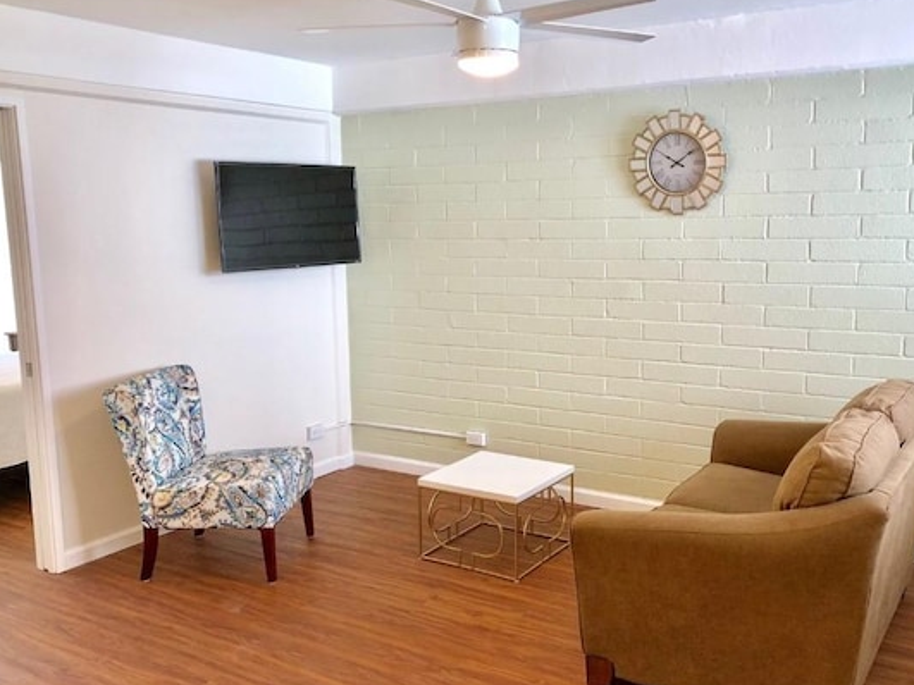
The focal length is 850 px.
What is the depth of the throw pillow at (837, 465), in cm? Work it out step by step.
Edges: (775, 510), (884, 414)
Actual size ≈ 42.4 cm
Apparent size = √((884 - 775)² + (510 - 414)²) = 145 px
Distance from the camera = focal length × actual size / apparent size = 850 × 42.4 / 145 = 248.6 cm
